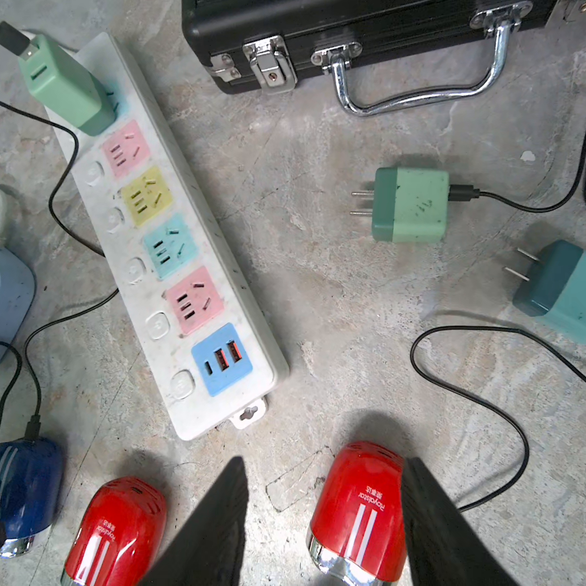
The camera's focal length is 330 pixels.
approach-axis distance from fingertips to the green adapter near 575,294:
10.2 cm
lateral correction for the green adapter near 575,294:
14.2 cm to the right
the green adapter near 575,294 above/below tool axis (wrist cam):
0.4 cm up
